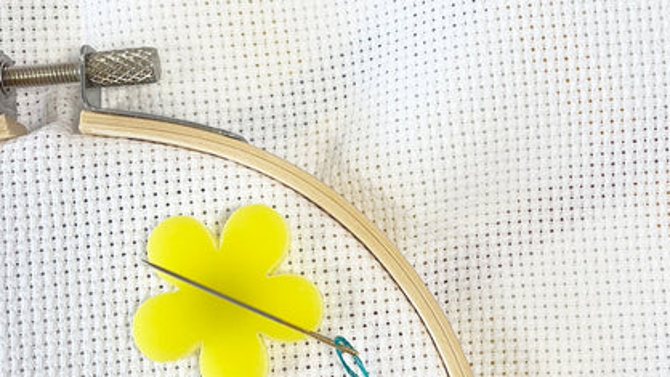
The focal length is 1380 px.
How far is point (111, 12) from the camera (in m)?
0.241
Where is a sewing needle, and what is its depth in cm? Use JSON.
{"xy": [254, 308], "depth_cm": 22.0}
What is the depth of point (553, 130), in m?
0.242
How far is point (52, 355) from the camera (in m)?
0.226
